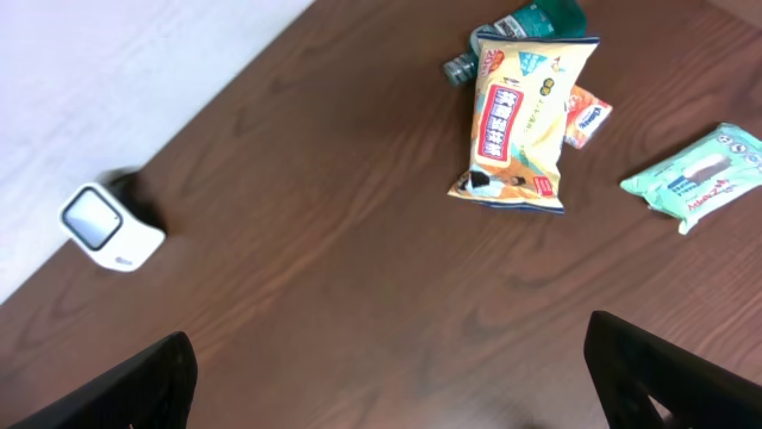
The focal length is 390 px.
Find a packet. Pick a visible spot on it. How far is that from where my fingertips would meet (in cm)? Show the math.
Where the fingertips would meet: pixel (376, 354), depth ≈ 9.5 cm
Packet: pixel (699, 179), depth ≈ 39.2 cm
Ahead = object depth - fingertip depth = 39.2 - 9.5 = 29.7 cm
Right of the fingertips ≈ 33.0 cm
Down from the fingertips ≈ -6.9 cm
Total distance = √(ahead² + right² + down²) = √(29.7² + 33.0² + (-6.9)²) = 44.9 cm
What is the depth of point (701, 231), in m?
0.41
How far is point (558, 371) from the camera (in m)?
0.42
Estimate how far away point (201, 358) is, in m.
0.55
